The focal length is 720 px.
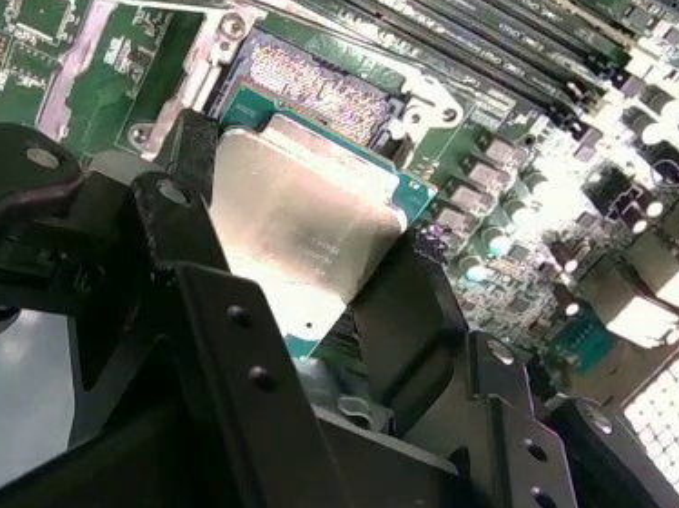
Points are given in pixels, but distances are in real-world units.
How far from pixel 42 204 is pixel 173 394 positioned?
0.112 ft

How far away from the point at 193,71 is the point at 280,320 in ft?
0.37

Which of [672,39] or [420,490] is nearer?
[420,490]

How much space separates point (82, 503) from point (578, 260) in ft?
0.86

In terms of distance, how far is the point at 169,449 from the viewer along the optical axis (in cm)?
7.5

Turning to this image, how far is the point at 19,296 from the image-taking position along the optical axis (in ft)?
0.33

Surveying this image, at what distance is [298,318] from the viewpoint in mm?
160

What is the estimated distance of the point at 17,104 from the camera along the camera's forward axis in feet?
0.78

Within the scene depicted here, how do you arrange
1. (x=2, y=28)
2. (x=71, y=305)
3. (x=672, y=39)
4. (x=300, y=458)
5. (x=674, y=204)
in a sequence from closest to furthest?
(x=300, y=458)
(x=71, y=305)
(x=2, y=28)
(x=672, y=39)
(x=674, y=204)

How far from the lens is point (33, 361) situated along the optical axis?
22.8cm

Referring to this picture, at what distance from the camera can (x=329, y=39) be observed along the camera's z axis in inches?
9.33

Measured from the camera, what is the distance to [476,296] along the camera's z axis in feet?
1.00

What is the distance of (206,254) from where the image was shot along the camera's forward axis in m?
0.10

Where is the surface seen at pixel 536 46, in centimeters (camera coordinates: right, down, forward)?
(6.5, -6.9, 24.7)

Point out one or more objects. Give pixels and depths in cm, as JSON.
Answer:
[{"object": "cpu", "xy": [300, 220], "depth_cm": 14.8}]

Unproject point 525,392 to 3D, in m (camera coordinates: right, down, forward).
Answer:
(0.029, 0.022, 0.120)

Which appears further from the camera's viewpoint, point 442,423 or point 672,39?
point 672,39

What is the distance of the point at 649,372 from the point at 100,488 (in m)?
0.27
